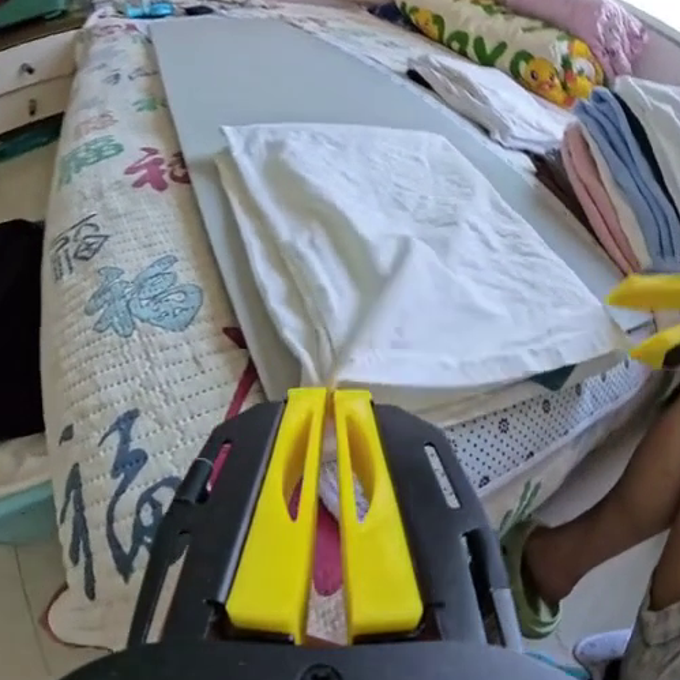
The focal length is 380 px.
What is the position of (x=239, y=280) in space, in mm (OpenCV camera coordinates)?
(-68, -42, 255)

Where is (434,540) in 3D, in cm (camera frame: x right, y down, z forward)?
(1.9, 4.0, 6.8)

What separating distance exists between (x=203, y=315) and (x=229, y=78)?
517 mm

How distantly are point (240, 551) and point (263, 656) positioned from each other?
0.03 metres

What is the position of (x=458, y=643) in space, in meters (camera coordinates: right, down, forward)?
(0.019, 0.046, 0.045)

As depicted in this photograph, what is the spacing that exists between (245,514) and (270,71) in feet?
2.42

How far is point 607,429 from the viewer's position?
14.89 inches

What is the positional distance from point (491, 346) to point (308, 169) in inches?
8.45

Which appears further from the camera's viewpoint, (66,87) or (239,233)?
(66,87)

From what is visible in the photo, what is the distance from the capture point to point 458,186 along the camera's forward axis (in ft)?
1.20

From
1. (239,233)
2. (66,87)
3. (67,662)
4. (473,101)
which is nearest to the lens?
(239,233)

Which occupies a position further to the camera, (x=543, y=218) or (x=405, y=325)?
(x=543, y=218)

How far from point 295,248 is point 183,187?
0.17m

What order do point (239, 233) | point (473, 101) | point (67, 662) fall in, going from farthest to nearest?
point (473, 101) > point (67, 662) > point (239, 233)

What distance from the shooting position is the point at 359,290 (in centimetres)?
24.5

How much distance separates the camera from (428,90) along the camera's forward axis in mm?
706

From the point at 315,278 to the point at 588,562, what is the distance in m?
0.56

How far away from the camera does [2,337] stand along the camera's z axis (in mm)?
390

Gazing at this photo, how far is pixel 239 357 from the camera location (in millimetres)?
231

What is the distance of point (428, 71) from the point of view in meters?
0.70

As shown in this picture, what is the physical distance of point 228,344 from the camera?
0.24 meters

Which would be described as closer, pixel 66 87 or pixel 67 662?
pixel 67 662

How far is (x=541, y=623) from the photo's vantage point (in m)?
0.43
